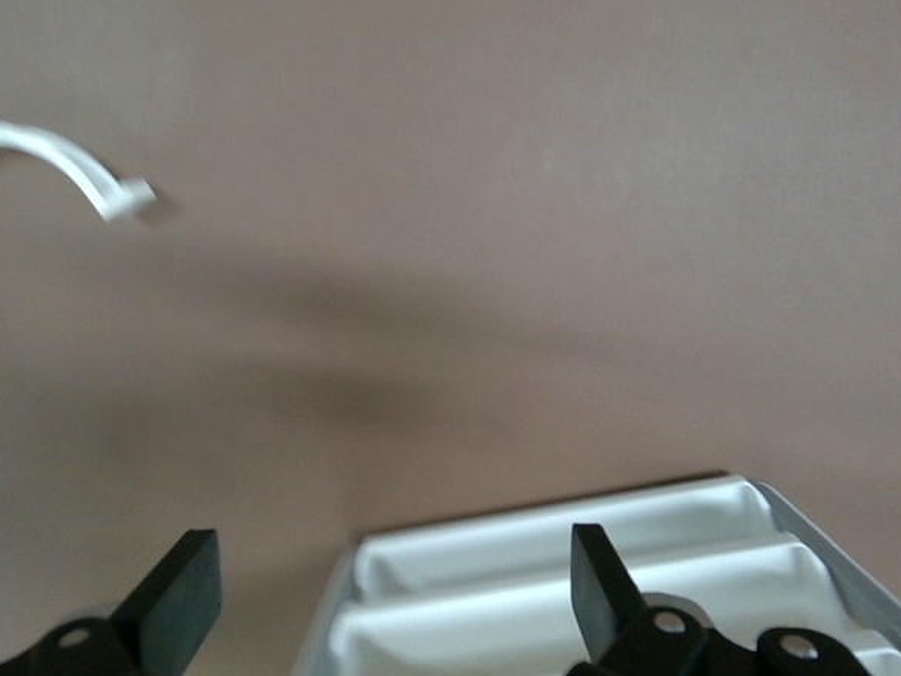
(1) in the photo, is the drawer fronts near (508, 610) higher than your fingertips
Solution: No.
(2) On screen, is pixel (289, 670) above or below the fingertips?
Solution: Pixel (289, 670) appears below the fingertips in the picture.
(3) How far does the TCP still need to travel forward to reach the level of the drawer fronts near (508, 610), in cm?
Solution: It's 14.7cm.
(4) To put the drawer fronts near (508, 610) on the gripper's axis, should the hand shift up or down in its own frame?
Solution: Go down.
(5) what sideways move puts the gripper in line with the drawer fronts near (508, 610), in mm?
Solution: Maybe 49mm to the right.
